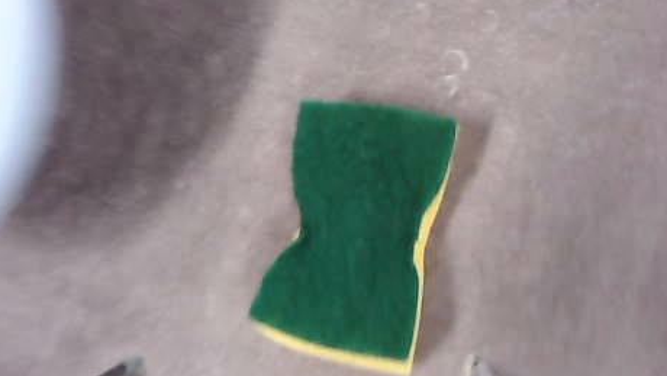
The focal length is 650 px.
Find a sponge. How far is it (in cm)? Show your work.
Pixel: (341, 296)
Edge pixels: (327, 357), (377, 105)
Span in the image = √((377 − 327)² + (357 − 105)²) = 257 px
True span ≈ 10.1 cm
Depth = focal length × true span ÷ span in the image = 650 × 10.1 ÷ 257 = 25.5 cm
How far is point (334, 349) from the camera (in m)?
0.249
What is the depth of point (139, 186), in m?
0.324
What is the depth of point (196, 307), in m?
0.303
